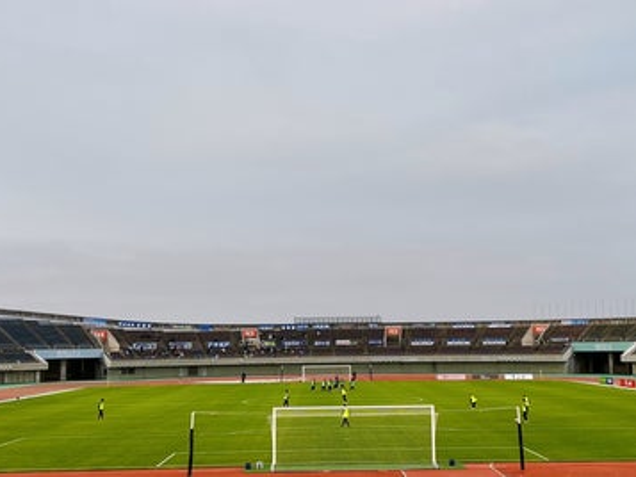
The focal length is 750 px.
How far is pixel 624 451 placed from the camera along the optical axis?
98.1 feet

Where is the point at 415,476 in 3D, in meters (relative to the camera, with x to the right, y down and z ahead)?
(3.34, 8.06, 25.36)

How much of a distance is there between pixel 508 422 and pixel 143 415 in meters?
22.8

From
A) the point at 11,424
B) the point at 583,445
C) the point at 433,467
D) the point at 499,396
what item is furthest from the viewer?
the point at 499,396

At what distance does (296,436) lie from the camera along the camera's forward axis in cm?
3431

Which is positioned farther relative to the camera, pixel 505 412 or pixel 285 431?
pixel 505 412

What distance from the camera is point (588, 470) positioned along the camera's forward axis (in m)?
25.9

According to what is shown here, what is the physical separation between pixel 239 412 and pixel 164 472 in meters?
22.6

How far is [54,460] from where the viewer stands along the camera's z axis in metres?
30.1

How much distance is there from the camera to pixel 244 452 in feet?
102

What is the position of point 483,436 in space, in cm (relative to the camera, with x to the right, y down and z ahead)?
(779, 932, 3499)

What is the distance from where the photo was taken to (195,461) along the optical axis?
2911 centimetres

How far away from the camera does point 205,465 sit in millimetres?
28262

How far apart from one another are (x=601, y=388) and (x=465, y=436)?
39521 mm

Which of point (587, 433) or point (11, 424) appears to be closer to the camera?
point (587, 433)

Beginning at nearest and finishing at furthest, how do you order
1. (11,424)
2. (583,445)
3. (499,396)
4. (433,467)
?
(433,467)
(583,445)
(11,424)
(499,396)

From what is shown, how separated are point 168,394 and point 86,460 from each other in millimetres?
40299

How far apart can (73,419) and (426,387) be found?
38.2 metres

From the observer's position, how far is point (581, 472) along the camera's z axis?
25608 millimetres

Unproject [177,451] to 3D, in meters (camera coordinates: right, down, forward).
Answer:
(-5.92, 9.00, 31.97)

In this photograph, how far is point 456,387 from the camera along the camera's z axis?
74.2 m

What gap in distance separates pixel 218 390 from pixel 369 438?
137 feet

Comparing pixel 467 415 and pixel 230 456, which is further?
pixel 467 415
